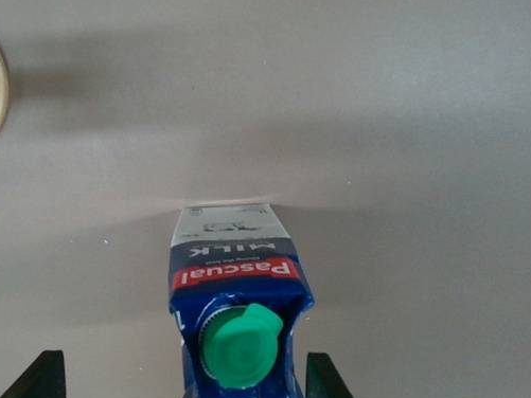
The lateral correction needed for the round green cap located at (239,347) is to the right.
